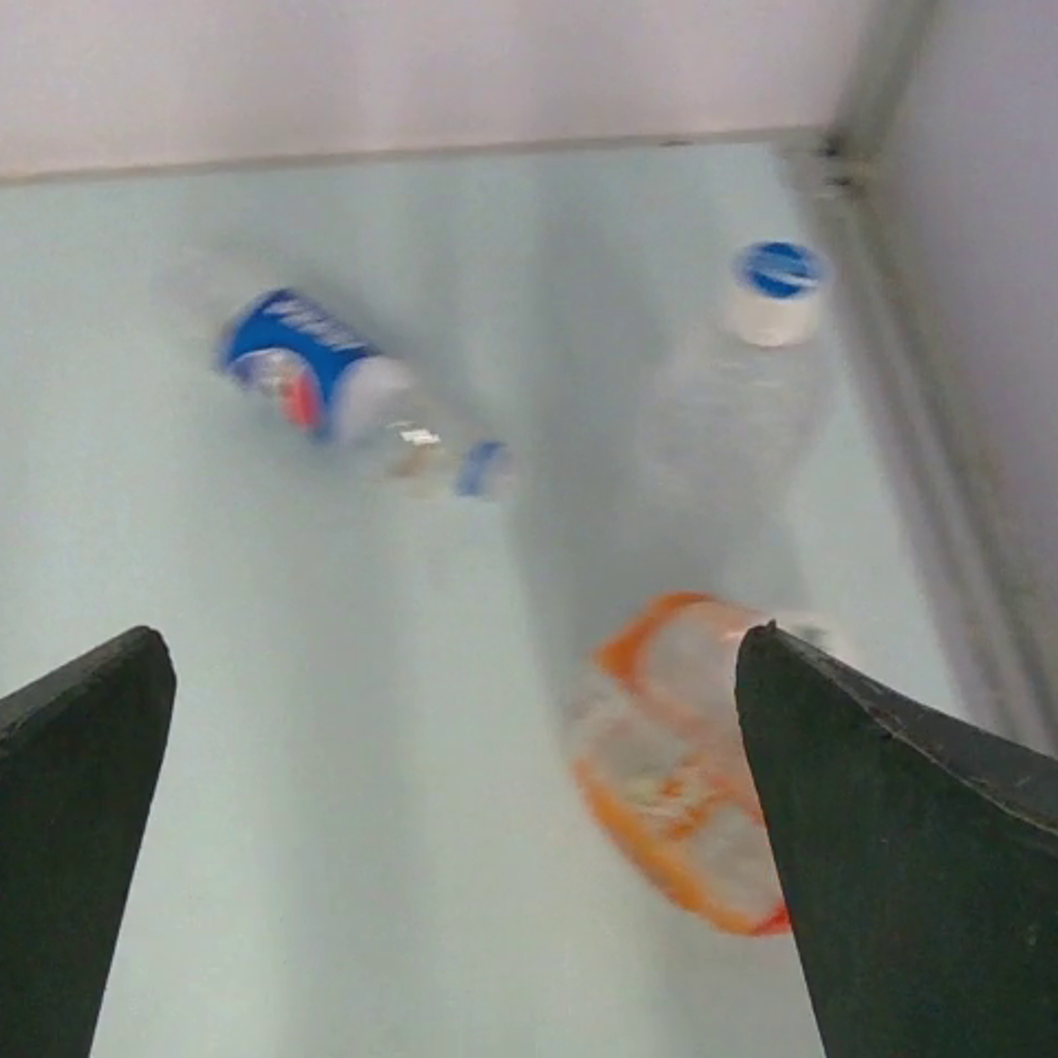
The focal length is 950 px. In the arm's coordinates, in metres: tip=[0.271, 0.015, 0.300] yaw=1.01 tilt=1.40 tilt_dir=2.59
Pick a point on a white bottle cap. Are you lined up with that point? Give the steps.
White bottle cap: pixel (774, 292)
Going straight down, the gripper lands at: (491, 910)
Gap right in the picture ≈ 0.097 m
Gap up in the picture ≈ 0.157 m
Picture right, in the arm's axes = (cos(yaw), sin(yaw)) = (cos(1.01), sin(1.01)) = (0.532, 0.847)
Picture up, in the arm's axes = (-sin(yaw), cos(yaw)) = (-0.847, 0.532)
Move = gap right × picture right + gap up × picture up = 0.097 × (0.532, 0.847) + 0.157 × (-0.847, 0.532) = (-0.081, 0.166) m
Target = tip + move = (0.271, 0.015) + (-0.081, 0.166) = (0.190, 0.181) m
Distance to move = √((-0.081)² + 0.166²) = 0.185 m
Lined up (within 0.02 m)? 0.185 ≥ 0.02, so no
